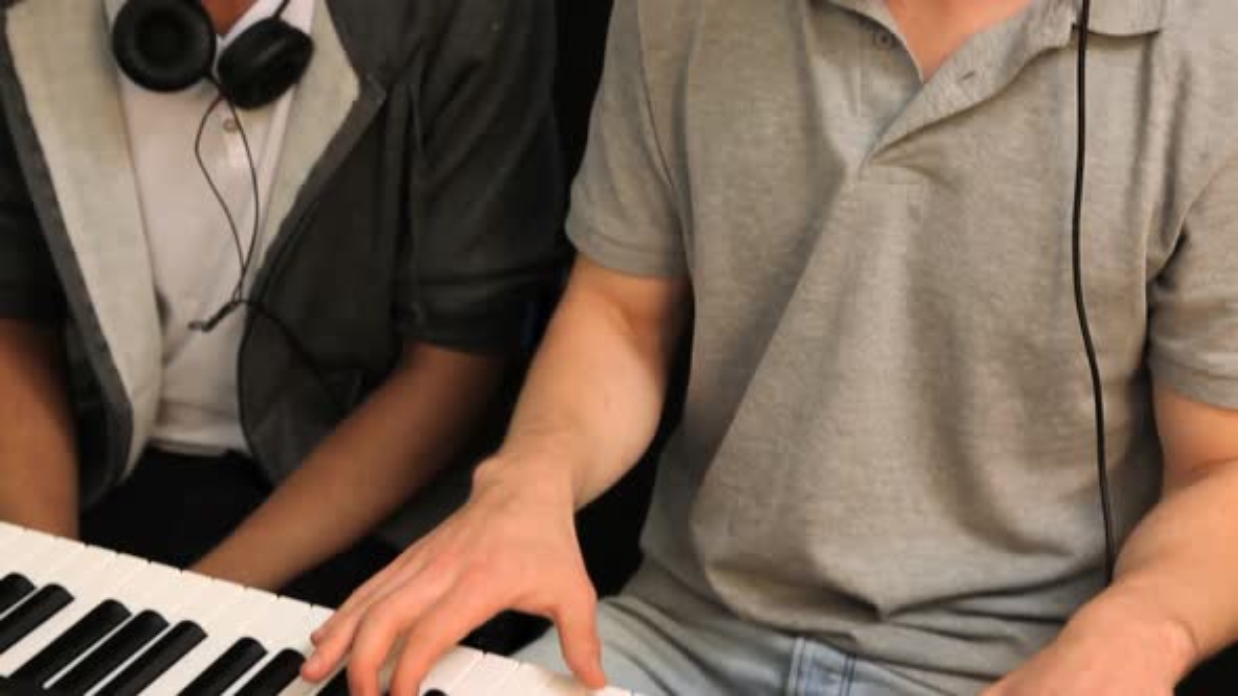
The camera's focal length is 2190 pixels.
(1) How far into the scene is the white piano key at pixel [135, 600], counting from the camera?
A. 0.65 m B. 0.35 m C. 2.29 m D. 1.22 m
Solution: D. 1.22 m
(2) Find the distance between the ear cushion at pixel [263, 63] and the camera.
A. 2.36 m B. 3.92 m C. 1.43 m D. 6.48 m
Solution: C. 1.43 m
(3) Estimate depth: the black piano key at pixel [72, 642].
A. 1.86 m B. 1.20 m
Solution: B. 1.20 m
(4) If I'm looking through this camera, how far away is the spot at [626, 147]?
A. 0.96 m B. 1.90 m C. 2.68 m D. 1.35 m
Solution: D. 1.35 m
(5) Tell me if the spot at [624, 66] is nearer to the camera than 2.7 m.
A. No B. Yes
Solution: B. Yes
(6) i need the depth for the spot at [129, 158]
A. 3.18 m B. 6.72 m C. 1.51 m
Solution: C. 1.51 m
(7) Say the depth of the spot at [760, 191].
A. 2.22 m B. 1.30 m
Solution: B. 1.30 m
